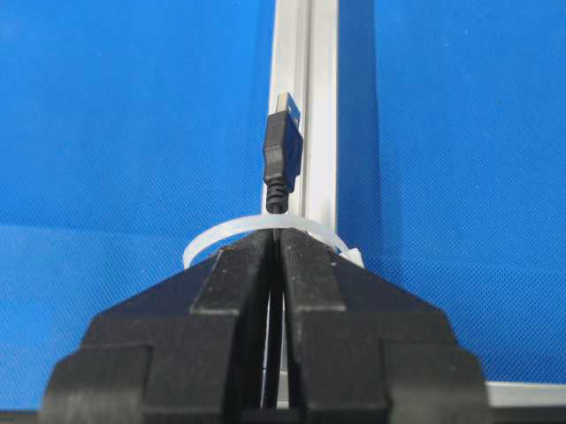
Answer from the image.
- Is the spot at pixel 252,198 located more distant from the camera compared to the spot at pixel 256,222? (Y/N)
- Y
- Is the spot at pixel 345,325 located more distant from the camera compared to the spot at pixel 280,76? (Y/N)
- N
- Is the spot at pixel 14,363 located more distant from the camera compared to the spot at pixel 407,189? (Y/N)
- N
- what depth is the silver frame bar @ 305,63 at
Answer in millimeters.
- 258 mm
